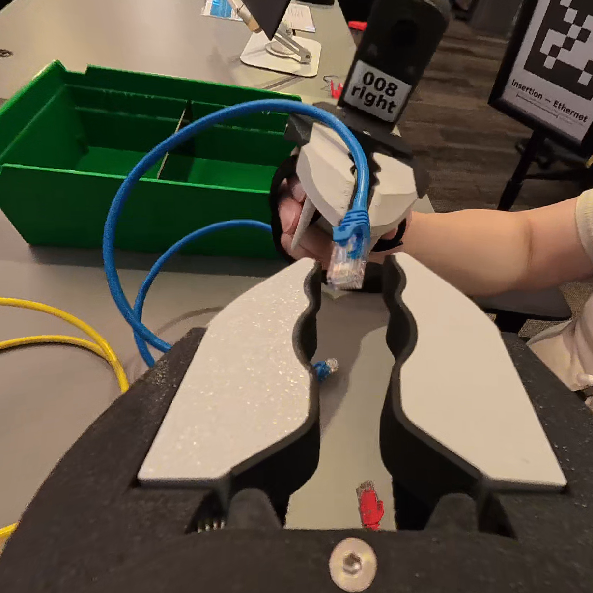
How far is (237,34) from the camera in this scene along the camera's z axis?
0.977m

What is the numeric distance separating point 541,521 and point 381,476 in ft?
0.940

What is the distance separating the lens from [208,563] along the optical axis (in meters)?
0.052

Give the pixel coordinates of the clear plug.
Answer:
[347,262]

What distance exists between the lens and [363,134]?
23.6 centimetres

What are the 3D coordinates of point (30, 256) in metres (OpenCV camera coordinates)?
(-0.254, -0.042, 0.439)

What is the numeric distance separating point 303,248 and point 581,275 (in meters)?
0.347

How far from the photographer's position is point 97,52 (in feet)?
2.676

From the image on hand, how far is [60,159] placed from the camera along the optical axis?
19.77 inches

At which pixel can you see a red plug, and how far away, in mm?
(369, 505), 290 mm

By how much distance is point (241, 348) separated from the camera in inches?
3.59

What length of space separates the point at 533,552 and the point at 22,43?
3.426 feet

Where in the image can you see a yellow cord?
(7, 302)

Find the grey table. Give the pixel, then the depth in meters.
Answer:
[40, 403], 0.344 meters

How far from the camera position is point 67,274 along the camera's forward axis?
0.427m

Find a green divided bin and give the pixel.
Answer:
[131, 163]

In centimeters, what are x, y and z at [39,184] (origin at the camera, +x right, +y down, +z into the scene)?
(-21.3, -9.7, 37.8)

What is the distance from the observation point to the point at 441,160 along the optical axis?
1990 mm

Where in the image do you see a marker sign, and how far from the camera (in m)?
(585,35), 0.592 m
